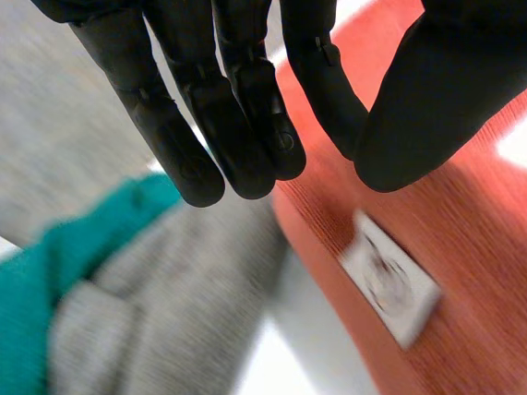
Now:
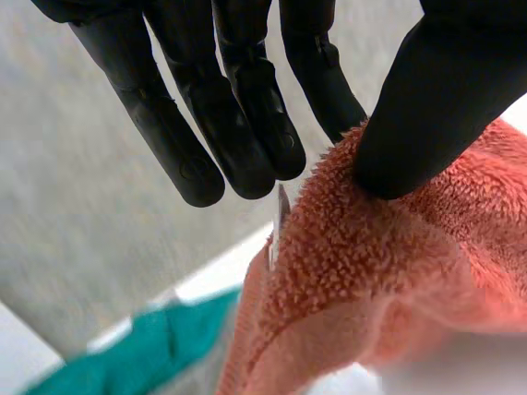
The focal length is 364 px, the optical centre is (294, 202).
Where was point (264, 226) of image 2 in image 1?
hidden
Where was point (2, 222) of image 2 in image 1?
out of view
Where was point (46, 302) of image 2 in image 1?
out of view
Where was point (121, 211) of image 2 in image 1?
[56, 73]
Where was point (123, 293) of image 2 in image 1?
[88, 178]
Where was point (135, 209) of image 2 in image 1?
[74, 69]
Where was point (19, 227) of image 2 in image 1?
out of view
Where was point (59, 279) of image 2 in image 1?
[3, 167]
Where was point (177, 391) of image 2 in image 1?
[147, 244]
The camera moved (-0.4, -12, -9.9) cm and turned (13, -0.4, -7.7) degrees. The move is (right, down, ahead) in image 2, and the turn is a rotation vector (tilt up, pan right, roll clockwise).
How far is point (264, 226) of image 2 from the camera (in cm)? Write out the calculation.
In image 1: hidden, so can't triangulate
Depth ≈ 72.6 cm
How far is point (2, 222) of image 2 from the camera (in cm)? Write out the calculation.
In image 1: out of view, so can't triangulate
Depth ≈ 56.5 cm
